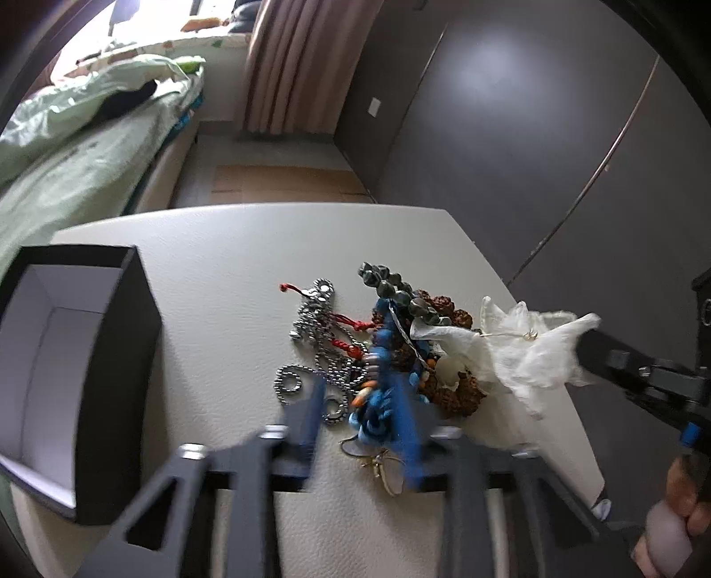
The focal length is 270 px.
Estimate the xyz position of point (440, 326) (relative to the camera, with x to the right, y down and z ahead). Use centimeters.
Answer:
(4.3, 0.9, 13.7)

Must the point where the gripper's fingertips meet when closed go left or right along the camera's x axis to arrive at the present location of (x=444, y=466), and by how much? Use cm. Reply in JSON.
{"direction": "right", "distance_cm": 2.4}

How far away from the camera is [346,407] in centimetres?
14.0

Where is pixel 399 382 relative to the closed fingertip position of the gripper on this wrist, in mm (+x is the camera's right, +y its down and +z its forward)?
(17, -5, -22)

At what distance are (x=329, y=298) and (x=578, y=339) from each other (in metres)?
0.15

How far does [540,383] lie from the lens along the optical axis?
0.335 feet

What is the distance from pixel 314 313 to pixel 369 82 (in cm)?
141.9

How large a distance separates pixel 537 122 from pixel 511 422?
65.6 cm

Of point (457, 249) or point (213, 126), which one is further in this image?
point (213, 126)

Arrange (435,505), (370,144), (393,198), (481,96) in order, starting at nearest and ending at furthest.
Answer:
(435,505), (481,96), (393,198), (370,144)

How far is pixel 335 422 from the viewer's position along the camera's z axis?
0.13m

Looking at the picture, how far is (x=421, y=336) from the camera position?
0.13 metres

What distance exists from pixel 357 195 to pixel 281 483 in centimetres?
120.0

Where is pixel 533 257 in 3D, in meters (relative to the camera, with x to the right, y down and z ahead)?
(0.402, -0.118, 0.528)

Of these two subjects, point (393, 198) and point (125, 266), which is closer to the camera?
point (125, 266)

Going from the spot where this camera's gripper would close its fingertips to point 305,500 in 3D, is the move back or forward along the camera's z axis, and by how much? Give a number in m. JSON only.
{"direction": "back", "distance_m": 0.026}

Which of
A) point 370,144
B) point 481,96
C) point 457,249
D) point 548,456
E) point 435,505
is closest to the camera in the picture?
point 435,505

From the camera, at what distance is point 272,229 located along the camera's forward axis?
20.4cm

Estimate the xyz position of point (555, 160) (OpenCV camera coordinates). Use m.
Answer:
(0.432, -0.326, 0.415)

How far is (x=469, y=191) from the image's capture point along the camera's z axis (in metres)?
0.67

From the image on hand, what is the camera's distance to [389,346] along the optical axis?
0.13 meters

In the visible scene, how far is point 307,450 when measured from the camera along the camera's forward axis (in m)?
0.07

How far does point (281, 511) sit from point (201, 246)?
17.6 centimetres

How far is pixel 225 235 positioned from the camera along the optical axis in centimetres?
18.6

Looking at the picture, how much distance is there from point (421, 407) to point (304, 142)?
1678 mm

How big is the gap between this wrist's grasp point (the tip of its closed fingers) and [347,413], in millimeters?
23
